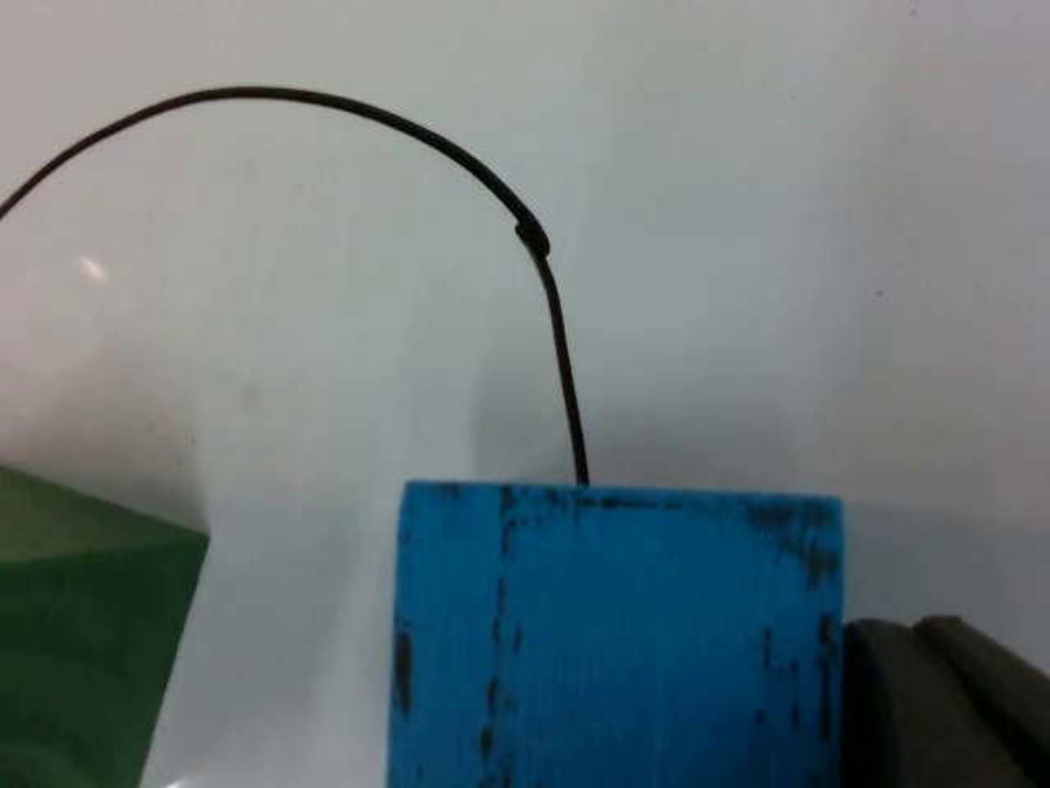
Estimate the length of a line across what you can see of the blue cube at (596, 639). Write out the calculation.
True span ≈ 4.4 cm
Edge pixels: (393, 634), (843, 647)
Apparent span = √((843 - 393)² + (647 - 634)²) = 450 px
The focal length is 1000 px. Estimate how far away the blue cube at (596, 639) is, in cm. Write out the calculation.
Distance = focal length × true span / apparent span = 1000 × 4.4 / 450 = 9.8 cm
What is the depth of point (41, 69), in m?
0.195
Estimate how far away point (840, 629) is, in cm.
9.7
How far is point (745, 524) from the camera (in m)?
0.098
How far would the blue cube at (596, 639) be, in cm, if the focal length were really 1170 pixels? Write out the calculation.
Distance = focal length × true span / apparent span = 1170 × 4.4 / 450 = 11.4 cm
